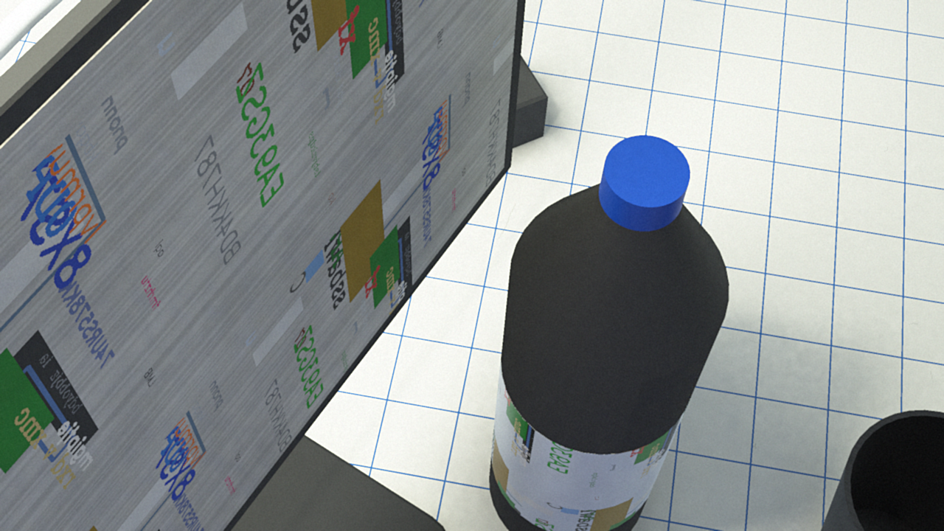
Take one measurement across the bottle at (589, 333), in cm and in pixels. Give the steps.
Physical span: about 8.5 cm
Edge pixels: (504, 325), (713, 346)
Span in pixels = sqrt((713 - 504)^2 + (346 - 325)^2) = 210 px
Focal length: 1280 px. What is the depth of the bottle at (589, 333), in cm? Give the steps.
Distance = focal length * physical span / span in pixels = 1280 * 8.5 / 210 = 51.8 cm
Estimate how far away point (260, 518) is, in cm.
68.7
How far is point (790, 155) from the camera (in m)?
0.824
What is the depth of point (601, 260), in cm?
46.3
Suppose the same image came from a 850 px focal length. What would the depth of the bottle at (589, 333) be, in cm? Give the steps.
Distance = focal length * physical span / span in pixels = 850 * 8.5 / 210 = 34.4 cm
